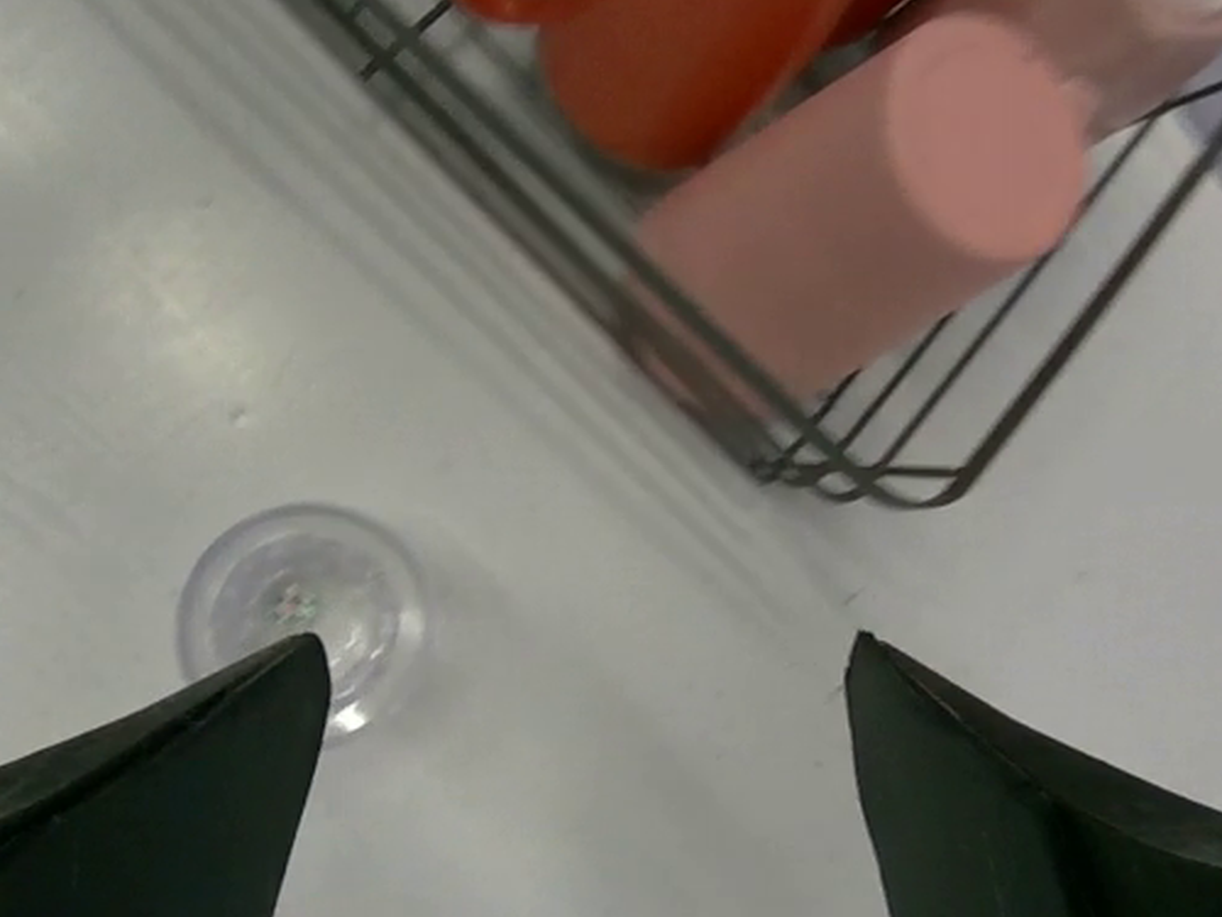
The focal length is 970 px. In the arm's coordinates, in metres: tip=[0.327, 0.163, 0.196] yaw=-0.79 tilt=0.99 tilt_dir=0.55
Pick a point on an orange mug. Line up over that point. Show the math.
Orange mug: pixel (661, 50)
Going straight down, the gripper lands at: (426, 636)
Gap right in the image ≈ 0.054 m
Gap up in the image ≈ 0.171 m
Image right, in the arm's axes = (cos(yaw), sin(yaw)) = (cos(-0.79), sin(-0.79)) = (0.704, -0.710)
Image up, in the arm's axes = (-sin(yaw), cos(yaw)) = (0.710, 0.704)
Move = gap right × image right + gap up × image up = 0.054 × (0.704, -0.710) + 0.171 × (0.710, 0.704) = (0.159, 0.082) m
Goal = tip + move = (0.327, 0.163) + (0.159, 0.082) = (0.486, 0.245) m
Distance to move = √(0.159² + 0.082²) = 0.179 m
Already lined up (within 0.02 m)? 0.179 ≥ 0.02, so no
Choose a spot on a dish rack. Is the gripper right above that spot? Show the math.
Dish rack: pixel (448, 74)
Going straight down, the gripper lands at: (426, 636)
Gap right in the image ≈ 0.000 m
Gap up in the image ≈ 0.179 m
Image right, in the arm's axes = (cos(yaw), sin(yaw)) = (cos(-0.79), sin(-0.79)) = (0.704, -0.710)
Image up, in the arm's axes = (-sin(yaw), cos(yaw)) = (0.710, 0.704)
Move = gap right × image right + gap up × image up = 0.000 × (0.704, -0.710) + 0.179 × (0.710, 0.704) = (0.127, 0.126) m
Goal = tip + move = (0.327, 0.163) + (0.127, 0.126) = (0.454, 0.289) m
Distance to move = √(0.127² + 0.126²) = 0.179 m
Lined up (within 0.02 m)? 0.179 ≥ 0.02, so no
